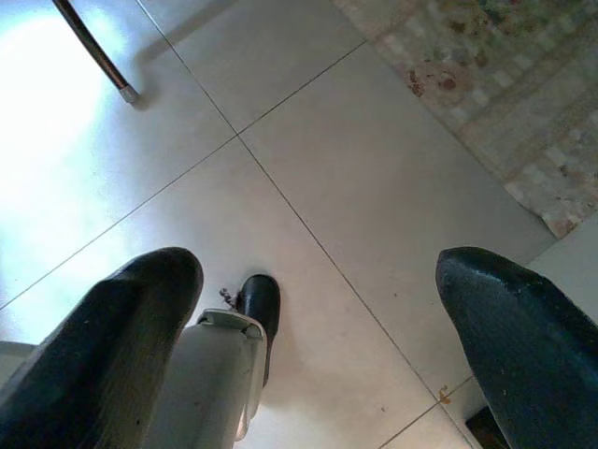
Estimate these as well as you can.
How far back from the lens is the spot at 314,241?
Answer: 66.7 cm
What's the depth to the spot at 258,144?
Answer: 68.6 cm
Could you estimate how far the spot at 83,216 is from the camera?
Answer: 68.0 cm
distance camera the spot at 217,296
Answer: 66.1 cm
